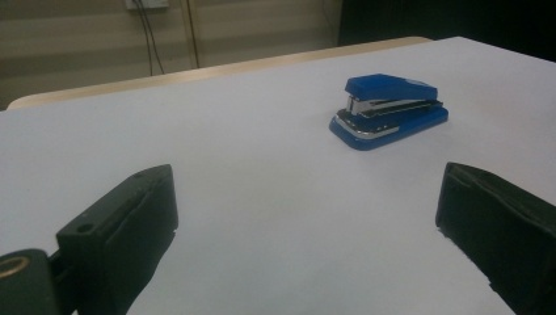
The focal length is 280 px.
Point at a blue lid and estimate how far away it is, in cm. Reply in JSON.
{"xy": [375, 87], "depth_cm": 25.6}
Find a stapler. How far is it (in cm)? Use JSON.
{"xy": [395, 108], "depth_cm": 28.7}
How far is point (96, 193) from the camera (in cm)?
22.3
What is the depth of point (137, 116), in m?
0.320
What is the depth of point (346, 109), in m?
0.278
